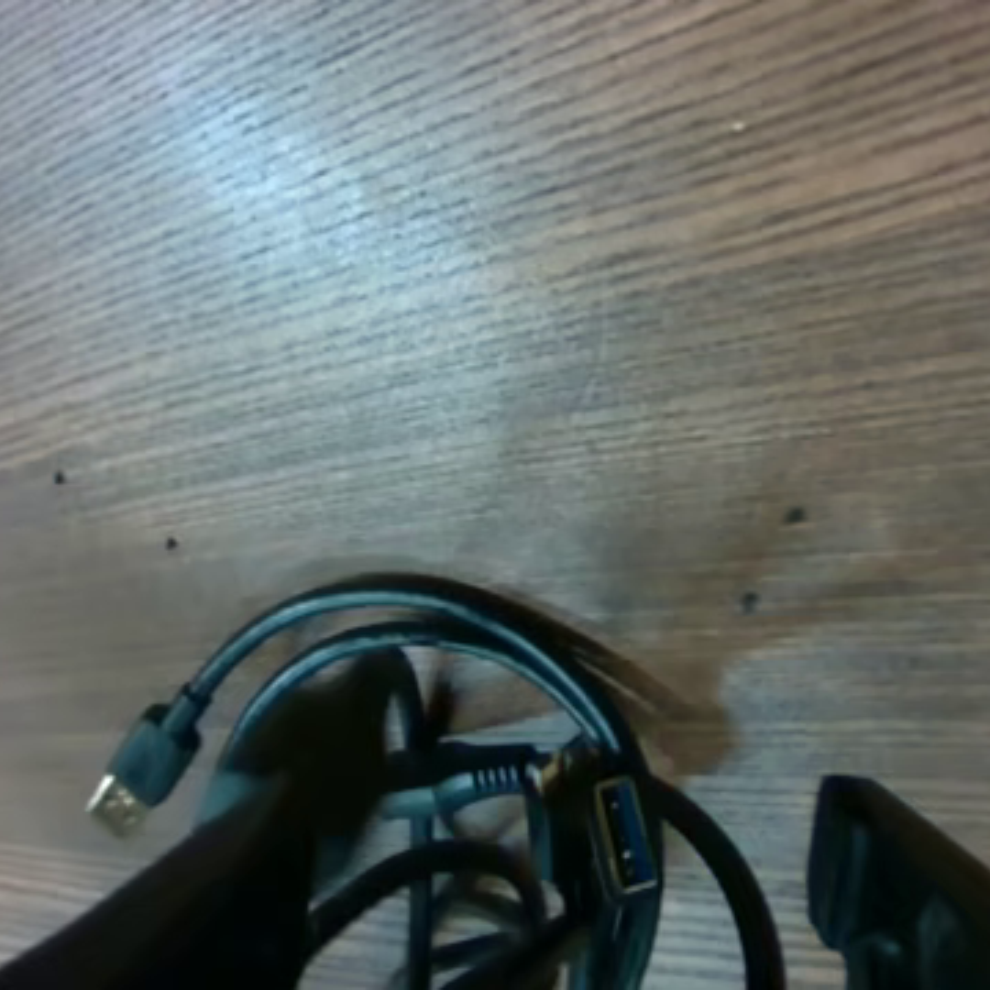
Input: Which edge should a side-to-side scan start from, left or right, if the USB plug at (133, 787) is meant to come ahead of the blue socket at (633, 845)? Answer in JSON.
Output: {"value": "left"}
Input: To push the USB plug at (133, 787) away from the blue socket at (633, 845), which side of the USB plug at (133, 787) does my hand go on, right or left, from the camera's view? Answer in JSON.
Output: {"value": "right"}
